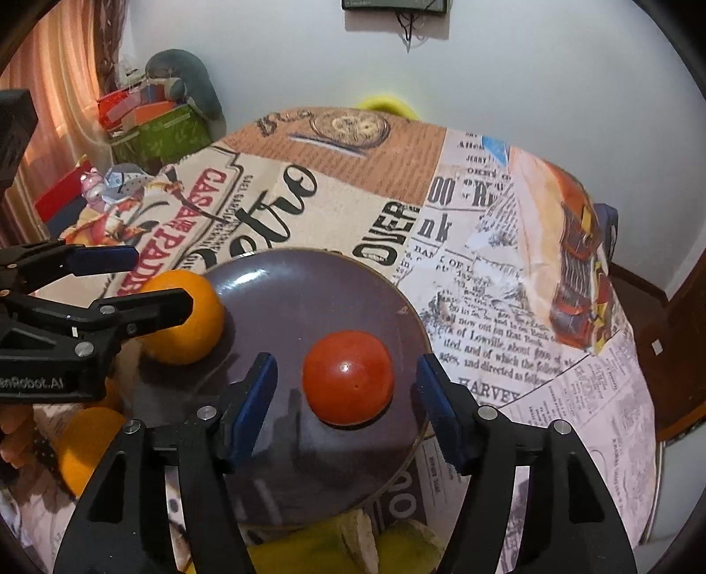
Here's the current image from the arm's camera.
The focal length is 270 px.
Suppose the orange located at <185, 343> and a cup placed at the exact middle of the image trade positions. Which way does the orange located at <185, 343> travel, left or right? right
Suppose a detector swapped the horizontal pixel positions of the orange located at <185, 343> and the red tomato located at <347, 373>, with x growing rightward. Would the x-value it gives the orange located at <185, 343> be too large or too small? too large
